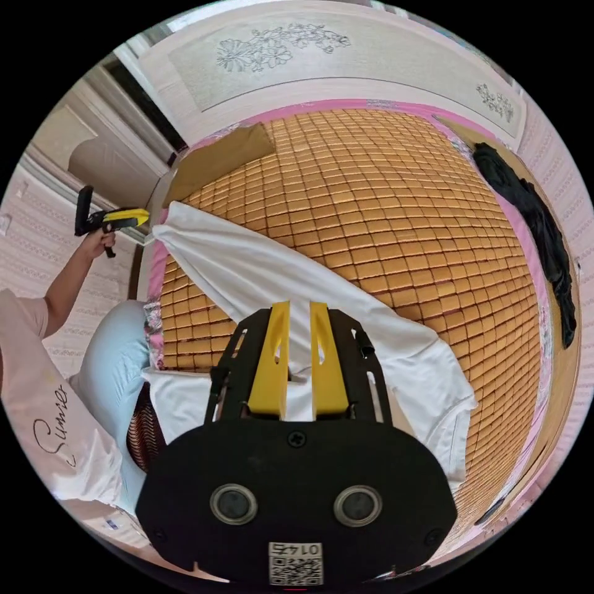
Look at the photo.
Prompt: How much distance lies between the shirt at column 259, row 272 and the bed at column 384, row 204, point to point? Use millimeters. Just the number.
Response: 323

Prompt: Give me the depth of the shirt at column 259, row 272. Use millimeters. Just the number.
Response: 344

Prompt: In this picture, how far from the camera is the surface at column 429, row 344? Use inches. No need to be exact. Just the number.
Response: 10

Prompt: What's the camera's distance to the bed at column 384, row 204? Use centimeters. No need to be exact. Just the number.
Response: 33

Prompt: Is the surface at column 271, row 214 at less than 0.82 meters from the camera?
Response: Yes

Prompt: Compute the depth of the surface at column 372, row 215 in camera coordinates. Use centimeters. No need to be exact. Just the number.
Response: 33

